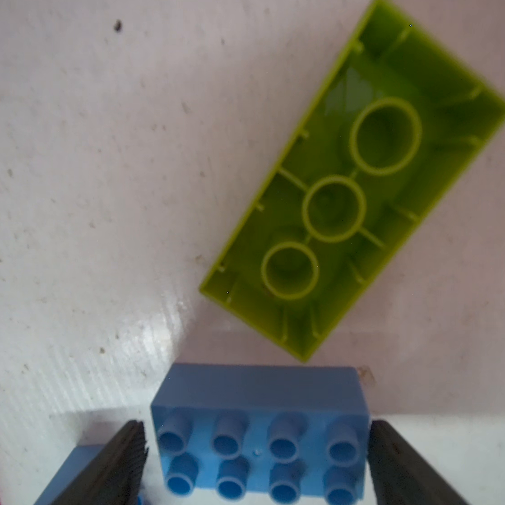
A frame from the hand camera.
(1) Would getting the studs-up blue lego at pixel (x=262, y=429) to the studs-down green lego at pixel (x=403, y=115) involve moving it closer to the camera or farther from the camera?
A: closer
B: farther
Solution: A
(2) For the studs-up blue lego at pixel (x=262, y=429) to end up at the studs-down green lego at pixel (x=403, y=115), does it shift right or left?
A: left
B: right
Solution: B
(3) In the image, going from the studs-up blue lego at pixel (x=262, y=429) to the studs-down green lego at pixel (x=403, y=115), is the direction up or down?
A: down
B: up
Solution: B
